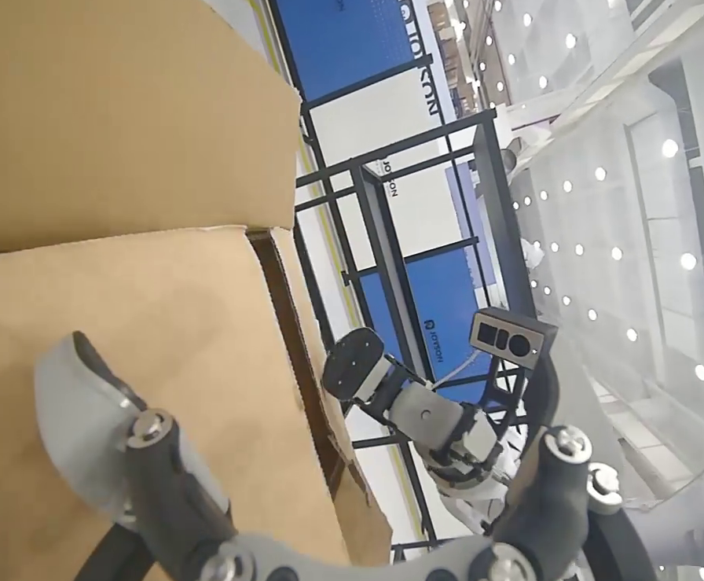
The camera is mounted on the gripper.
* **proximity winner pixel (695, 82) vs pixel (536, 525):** pixel (536, 525)
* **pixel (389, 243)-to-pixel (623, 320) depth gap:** 4.22 m
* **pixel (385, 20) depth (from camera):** 2.75 m
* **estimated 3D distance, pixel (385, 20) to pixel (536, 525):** 3.33 m
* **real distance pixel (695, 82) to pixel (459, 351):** 4.71 m
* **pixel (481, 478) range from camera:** 0.30 m
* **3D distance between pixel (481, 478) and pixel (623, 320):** 6.46 m
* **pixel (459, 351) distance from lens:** 3.06 m
